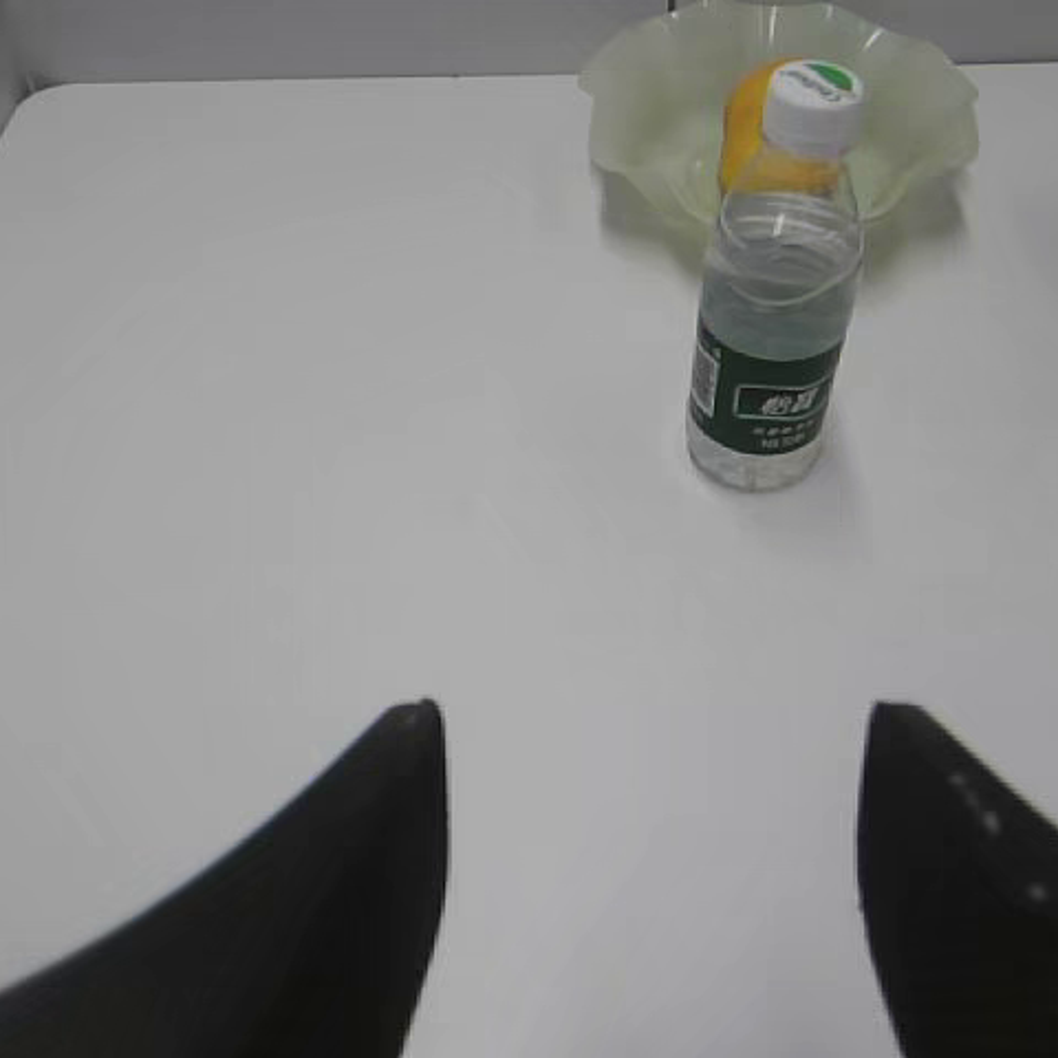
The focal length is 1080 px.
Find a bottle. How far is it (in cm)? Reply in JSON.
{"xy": [785, 247], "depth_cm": 36.8}
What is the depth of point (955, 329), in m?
0.527
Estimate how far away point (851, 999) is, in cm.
32.1
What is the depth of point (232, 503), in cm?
44.4
